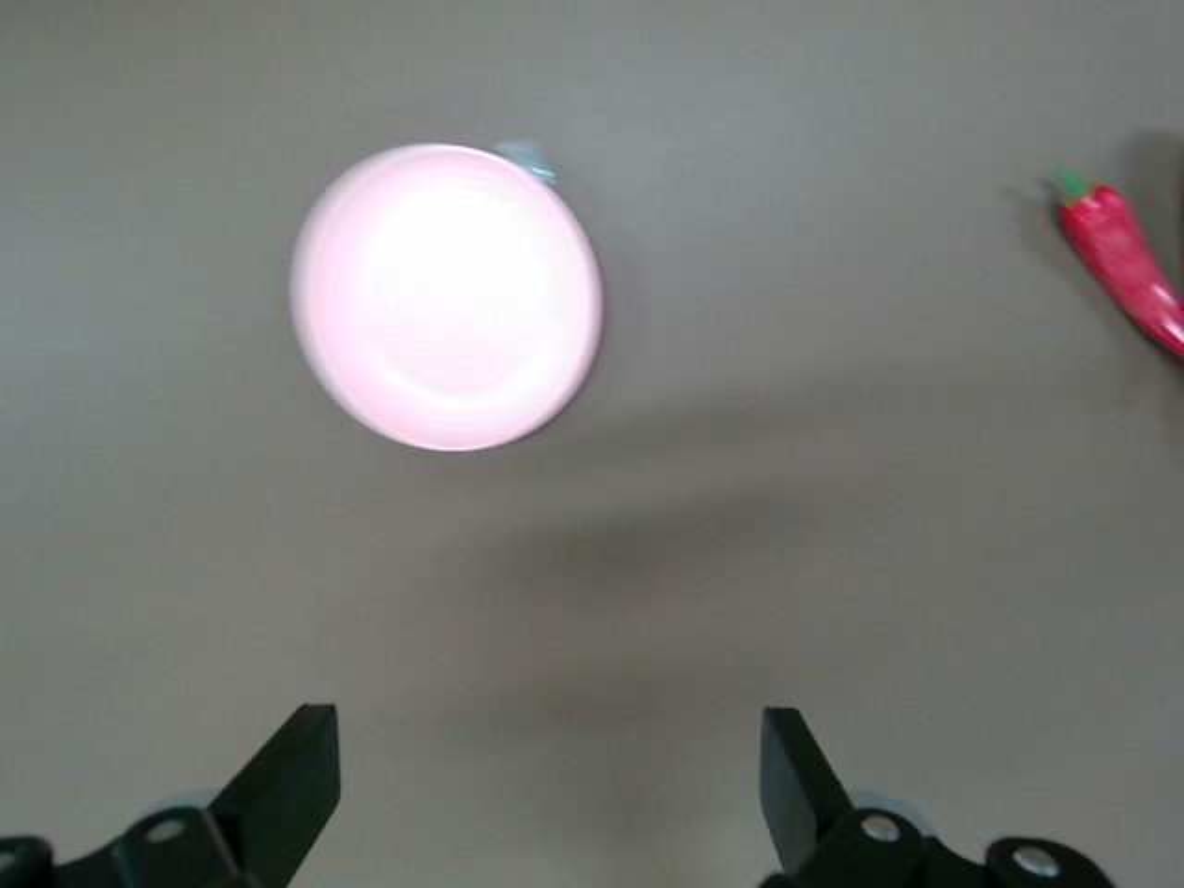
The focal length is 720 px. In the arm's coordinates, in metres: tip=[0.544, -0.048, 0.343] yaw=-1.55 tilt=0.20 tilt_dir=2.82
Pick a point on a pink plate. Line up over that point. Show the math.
Pink plate: pixel (444, 296)
Where the gripper would land: (615, 405)
Offset right in the picture ≈ -0.114 m
Offset up in the picture ≈ 0.076 m
Picture right, in the arm's axes = (cos(yaw), sin(yaw)) = (cos(-1.55), sin(-1.55)) = (0.021, -1.000)
Picture up, in the arm's axes = (-sin(yaw), cos(yaw)) = (1.000, 0.021)
Move = offset right × picture right + offset up × picture up = -0.114 × (0.021, -1.000) + 0.076 × (1.000, 0.021) = (0.074, 0.116) m
New position = tip + move = (0.544, -0.048) + (0.074, 0.116) = (0.618, 0.068) m
Distance to move = √(0.074² + 0.116²) = 0.138 m
Lined up before the move (within 0.02 m)? 0.138 ≥ 0.02, so no
